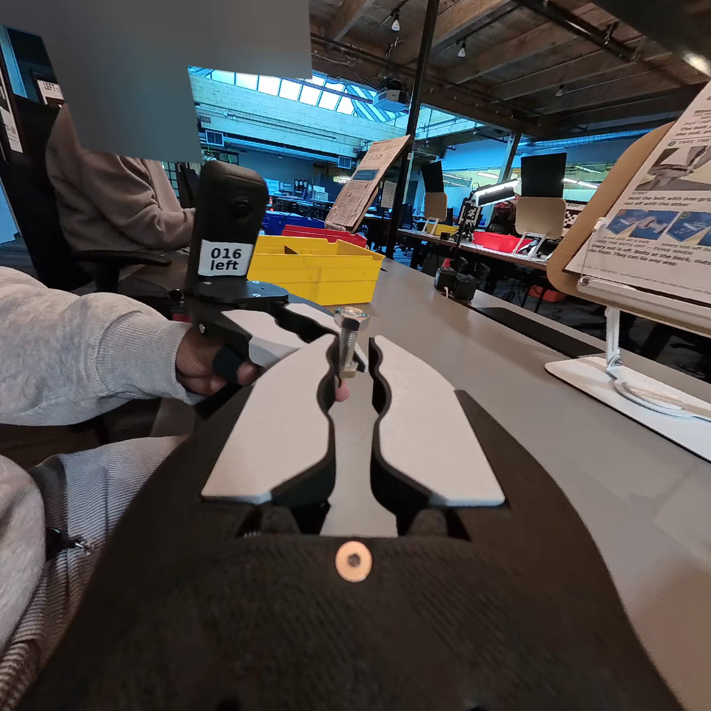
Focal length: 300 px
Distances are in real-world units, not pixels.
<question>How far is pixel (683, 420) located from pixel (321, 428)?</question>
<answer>51 cm</answer>
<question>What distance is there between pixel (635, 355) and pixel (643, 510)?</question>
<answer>46 cm</answer>
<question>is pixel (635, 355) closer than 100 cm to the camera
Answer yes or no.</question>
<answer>yes</answer>
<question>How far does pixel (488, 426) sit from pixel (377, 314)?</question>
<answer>53 cm</answer>
